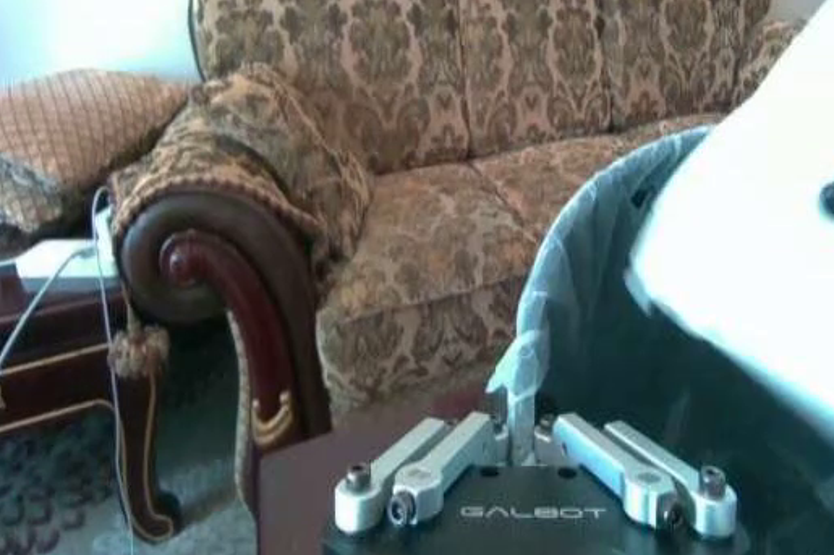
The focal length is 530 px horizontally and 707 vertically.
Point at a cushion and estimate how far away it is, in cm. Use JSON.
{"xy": [46, 138], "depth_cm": 119.1}
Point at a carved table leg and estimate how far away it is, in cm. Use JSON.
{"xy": [153, 508], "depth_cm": 119.7}
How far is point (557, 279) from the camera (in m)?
0.196
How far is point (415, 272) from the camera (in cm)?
116.6
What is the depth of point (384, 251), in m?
1.214
